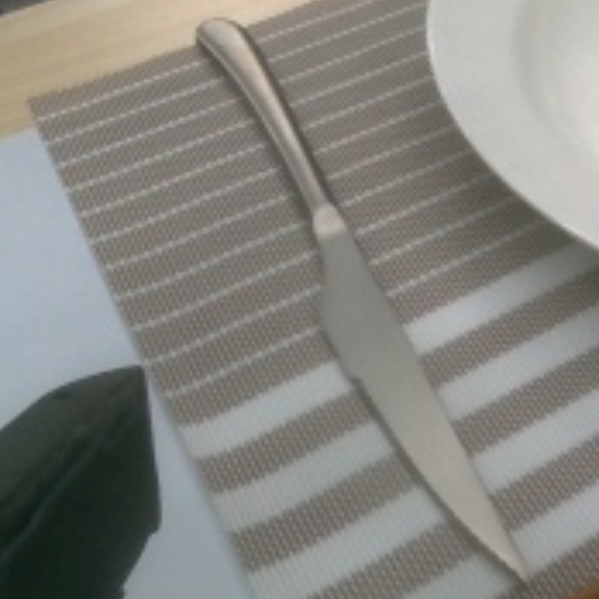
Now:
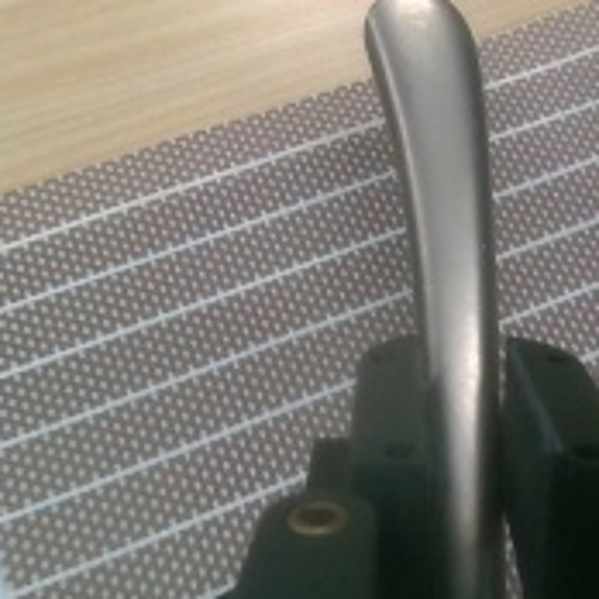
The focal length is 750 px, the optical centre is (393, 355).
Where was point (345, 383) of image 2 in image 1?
[262, 146]
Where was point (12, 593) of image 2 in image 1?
[92, 244]
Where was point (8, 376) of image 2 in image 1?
[82, 160]
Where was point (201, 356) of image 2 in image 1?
[184, 142]
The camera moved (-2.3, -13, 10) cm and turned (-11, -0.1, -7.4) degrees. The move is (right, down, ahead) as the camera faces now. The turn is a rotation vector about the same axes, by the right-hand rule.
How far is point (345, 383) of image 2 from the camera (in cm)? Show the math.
Same point in image 1: (262, 146)
Lens distortion: small
Without the rotation = (262, 146) rotated by (11, 0.1, 7.4) degrees = (293, -37)
Shift in y = -37 − 383 = -420 px
Pixels from centre = -37 − 355 = -392 px
Depth = (focal length × move down − pixels from centre × move ahead) / shift = (750 × (-13) − (-392) × 10) / (-420) = (-9750 − (-3920)) / (-420) = -5830 / (-420) = 13.9 cm
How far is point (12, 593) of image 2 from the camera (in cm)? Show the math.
Same point in image 1: (92, 244)
Lens distortion: small
Without the rotation = (92, 244) rotated by (11, 0.1, 7.4) degrees = (105, 50)
Shift in y = 50 − 593 = -543 px
Pixels from centre = 50 − 355 = -305 px
Depth = (focal length × move down − pixels from centre × move ahead) / shift = (750 × (-13) − (-305) × 10) / (-543) = (-9750 − (-3050)) / (-543) = -6700 / (-543) = 12.3 cm
